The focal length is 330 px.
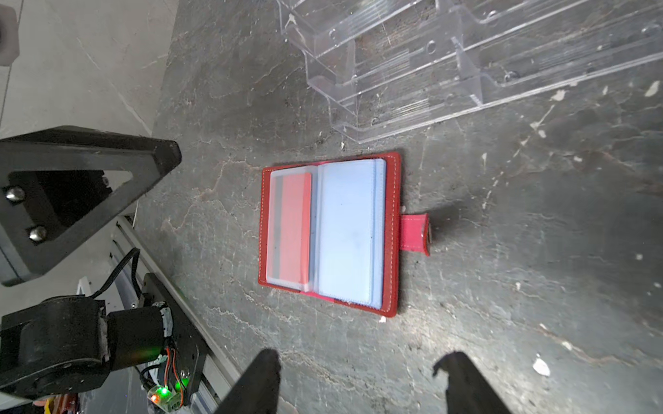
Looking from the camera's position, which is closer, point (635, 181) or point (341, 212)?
point (635, 181)

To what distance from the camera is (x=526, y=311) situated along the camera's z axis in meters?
0.17

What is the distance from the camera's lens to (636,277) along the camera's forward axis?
0.448 feet

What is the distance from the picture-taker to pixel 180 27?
54.9 cm

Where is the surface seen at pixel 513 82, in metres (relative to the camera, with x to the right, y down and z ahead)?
(0.105, -0.067, 0.175)

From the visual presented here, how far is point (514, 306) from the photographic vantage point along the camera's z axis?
0.566 ft

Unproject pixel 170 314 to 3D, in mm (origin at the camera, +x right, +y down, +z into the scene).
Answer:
(-202, 126, 459)

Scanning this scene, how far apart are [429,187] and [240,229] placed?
0.23 metres

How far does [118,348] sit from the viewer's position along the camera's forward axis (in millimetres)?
414

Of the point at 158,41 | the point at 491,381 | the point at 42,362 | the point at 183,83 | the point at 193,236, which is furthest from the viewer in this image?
the point at 158,41

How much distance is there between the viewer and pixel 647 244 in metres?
0.13

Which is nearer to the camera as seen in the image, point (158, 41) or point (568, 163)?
point (568, 163)

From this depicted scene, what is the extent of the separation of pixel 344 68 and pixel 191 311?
0.34m

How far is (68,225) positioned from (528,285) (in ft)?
0.82

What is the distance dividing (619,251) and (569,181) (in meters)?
0.04

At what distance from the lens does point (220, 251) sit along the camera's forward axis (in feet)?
1.31

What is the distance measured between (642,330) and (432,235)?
107 millimetres

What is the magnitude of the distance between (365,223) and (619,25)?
0.18m

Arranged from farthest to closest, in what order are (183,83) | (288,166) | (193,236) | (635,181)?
(183,83) > (193,236) > (288,166) > (635,181)

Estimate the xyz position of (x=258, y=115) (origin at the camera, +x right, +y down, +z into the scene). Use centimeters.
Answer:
(-7.8, -9.5, 36.2)

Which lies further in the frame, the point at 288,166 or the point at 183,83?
the point at 183,83

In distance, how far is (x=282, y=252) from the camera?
29.8cm

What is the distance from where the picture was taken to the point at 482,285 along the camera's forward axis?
18.5cm
